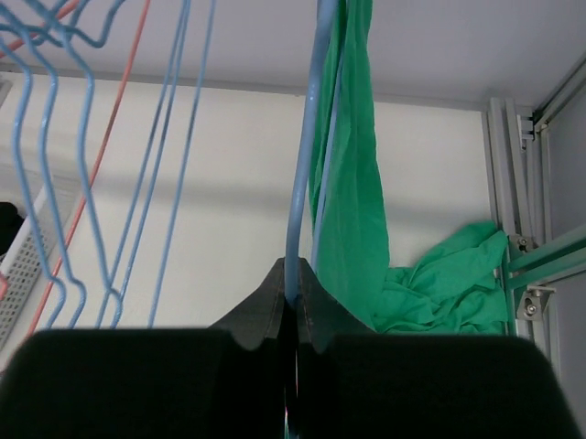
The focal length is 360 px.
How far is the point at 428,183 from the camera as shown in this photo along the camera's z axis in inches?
23.77

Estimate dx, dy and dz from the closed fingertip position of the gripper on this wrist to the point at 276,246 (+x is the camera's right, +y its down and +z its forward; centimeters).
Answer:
(-2.8, 1.9, 44.1)

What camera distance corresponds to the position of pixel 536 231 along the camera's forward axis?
0.56 m

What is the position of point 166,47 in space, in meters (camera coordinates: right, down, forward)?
(-0.240, -0.332, 0.664)

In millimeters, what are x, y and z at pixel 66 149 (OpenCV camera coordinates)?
(-454, -149, 706)

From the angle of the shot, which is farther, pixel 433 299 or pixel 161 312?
pixel 161 312

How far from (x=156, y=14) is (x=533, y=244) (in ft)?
2.30

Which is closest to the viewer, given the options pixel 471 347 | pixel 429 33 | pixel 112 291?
pixel 471 347

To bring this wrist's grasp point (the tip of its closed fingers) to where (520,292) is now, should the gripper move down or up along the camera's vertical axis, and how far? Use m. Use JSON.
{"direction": "down", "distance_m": 0.074}

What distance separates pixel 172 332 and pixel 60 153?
0.82 meters

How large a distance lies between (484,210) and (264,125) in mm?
415

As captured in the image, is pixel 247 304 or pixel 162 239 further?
pixel 162 239

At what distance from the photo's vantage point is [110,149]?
2.279ft

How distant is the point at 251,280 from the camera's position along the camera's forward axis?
22.62 inches

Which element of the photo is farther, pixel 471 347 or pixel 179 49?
pixel 179 49

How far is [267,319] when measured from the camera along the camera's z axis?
0.277 ft

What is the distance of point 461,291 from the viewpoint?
1.642ft

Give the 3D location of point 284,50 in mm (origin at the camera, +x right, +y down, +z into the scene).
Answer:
(-17, -307, 627)

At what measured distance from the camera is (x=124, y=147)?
0.69m

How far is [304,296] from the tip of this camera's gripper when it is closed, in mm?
49

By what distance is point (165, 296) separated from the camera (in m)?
0.58

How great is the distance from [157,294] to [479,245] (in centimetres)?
50.4

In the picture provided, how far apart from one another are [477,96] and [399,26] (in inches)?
8.39

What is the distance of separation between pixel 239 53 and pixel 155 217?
334 millimetres

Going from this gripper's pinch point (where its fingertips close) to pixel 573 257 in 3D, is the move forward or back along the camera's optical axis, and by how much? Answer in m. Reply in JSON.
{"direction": "forward", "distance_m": 0.219}

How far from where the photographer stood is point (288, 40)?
0.60 metres

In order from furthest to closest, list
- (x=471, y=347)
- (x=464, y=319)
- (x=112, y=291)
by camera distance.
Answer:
(x=112, y=291), (x=464, y=319), (x=471, y=347)
